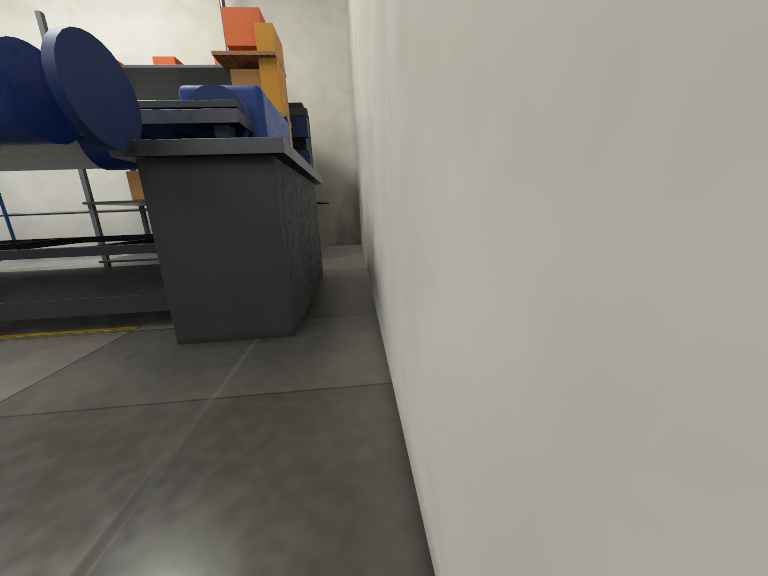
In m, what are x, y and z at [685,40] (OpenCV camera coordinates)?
(0.069, -0.057, 0.070)

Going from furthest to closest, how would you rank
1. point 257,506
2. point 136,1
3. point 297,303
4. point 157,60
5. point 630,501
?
point 136,1, point 157,60, point 297,303, point 257,506, point 630,501

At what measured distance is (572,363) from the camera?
4.51 inches

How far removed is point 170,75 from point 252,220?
3.124m

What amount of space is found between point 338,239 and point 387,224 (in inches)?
147.81

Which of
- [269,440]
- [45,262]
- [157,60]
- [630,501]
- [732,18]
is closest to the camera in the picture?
[732,18]

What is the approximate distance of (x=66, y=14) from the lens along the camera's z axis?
137.13 inches

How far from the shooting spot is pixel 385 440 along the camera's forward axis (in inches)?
25.79

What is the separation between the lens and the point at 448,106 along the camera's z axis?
237 mm

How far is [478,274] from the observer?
199 mm

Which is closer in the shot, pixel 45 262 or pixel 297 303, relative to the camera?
pixel 297 303

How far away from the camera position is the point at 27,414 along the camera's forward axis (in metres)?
0.795

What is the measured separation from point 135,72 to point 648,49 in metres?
4.258

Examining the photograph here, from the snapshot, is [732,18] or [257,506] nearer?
[732,18]

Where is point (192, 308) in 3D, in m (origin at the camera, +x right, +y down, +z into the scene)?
(-0.733, 0.078, 1.163)

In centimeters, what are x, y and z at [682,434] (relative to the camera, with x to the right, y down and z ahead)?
(7.5, 3.7, 7.6)

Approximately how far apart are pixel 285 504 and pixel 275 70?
3111 millimetres

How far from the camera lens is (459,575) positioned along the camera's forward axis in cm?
29.0

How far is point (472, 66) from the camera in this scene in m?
0.188

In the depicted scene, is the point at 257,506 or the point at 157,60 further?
the point at 157,60

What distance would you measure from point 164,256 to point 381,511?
1.111m

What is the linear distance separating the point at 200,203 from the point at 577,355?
1246 mm

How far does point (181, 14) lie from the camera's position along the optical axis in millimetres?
3583
